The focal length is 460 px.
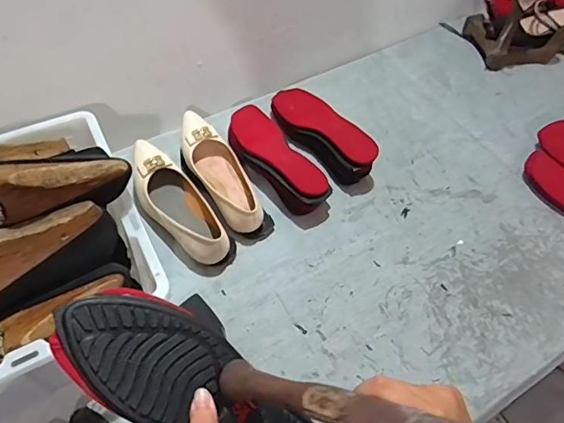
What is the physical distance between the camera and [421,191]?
2.661 ft

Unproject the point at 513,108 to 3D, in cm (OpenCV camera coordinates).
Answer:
(47.2, -21.0, 93.8)

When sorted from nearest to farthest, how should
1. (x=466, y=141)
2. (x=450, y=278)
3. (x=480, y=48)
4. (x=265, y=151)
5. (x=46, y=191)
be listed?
(x=46, y=191), (x=450, y=278), (x=265, y=151), (x=466, y=141), (x=480, y=48)

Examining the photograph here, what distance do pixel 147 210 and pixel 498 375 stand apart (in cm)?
56.0

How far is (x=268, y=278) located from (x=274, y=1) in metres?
0.498

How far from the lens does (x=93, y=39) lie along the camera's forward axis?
2.214ft

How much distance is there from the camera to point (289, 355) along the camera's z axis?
0.618m

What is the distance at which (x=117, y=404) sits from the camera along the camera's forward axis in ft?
0.983

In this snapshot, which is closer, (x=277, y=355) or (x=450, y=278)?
(x=277, y=355)

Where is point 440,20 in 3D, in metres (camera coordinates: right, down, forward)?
(0.379, -0.459, 1.100)

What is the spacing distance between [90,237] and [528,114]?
850 mm

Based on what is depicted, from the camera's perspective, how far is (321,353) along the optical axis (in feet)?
2.034

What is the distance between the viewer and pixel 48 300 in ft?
1.688

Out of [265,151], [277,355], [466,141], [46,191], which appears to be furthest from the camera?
[466,141]

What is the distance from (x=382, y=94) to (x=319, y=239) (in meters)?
0.408

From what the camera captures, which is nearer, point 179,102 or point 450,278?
point 450,278

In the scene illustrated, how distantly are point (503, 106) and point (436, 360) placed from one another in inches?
23.23

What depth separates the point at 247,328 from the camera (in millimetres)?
638

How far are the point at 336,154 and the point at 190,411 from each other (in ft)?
1.807

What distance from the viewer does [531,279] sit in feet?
2.296

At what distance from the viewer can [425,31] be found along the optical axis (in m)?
1.087

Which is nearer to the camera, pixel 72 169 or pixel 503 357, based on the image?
pixel 72 169

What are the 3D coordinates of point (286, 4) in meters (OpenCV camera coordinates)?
(0.009, -0.383, 0.843)
